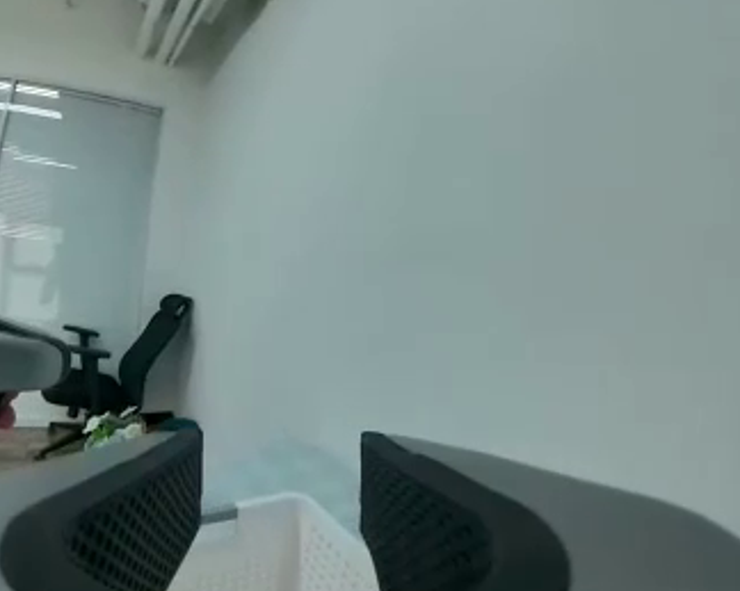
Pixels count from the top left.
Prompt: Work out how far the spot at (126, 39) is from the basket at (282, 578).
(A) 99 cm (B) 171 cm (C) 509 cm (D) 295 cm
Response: D

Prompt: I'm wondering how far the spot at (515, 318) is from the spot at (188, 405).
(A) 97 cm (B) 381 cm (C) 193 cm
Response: C

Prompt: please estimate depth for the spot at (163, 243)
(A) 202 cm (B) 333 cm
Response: A

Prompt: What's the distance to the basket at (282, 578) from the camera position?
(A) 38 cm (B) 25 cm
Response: A

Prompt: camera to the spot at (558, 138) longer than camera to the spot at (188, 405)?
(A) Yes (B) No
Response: B

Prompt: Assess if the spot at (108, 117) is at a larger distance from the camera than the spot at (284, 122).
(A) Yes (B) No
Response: A

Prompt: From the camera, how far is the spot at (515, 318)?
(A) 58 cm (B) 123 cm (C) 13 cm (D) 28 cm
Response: A

